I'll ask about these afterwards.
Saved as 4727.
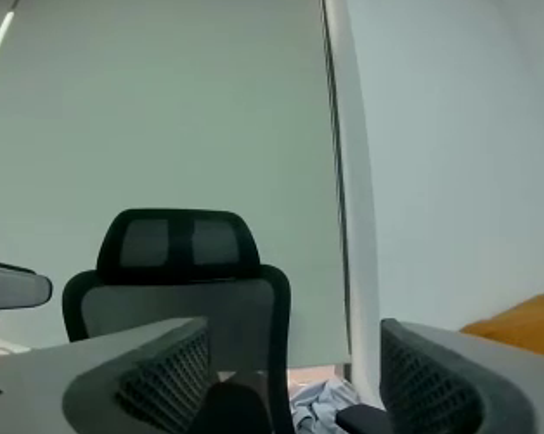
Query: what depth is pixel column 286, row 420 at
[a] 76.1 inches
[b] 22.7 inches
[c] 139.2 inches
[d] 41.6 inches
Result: b
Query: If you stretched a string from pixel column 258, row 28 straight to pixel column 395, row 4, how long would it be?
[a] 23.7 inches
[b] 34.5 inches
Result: a
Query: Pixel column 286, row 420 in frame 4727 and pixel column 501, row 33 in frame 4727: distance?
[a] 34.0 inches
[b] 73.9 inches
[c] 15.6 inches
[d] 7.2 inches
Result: b
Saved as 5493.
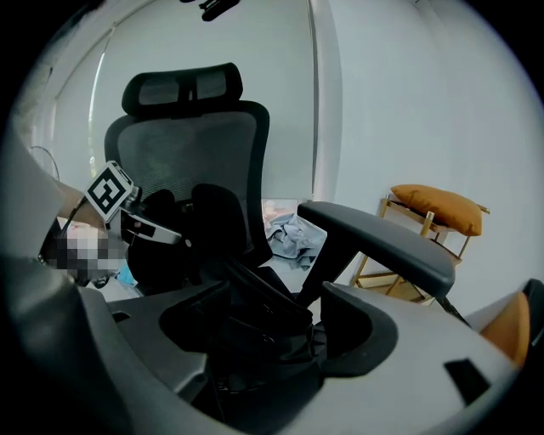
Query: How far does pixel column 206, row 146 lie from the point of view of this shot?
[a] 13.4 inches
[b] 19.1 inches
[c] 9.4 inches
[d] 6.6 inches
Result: a
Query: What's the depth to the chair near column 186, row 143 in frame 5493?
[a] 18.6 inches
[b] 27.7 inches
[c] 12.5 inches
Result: c
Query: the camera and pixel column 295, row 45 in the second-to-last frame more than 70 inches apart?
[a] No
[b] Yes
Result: a
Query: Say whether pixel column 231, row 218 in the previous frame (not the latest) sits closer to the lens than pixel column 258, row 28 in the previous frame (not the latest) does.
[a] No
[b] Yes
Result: b
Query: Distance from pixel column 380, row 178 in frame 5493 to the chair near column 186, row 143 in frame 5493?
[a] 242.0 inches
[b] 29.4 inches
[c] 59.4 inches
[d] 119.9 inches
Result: b
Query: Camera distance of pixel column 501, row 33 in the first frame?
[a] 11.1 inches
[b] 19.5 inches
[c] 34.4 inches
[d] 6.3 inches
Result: c
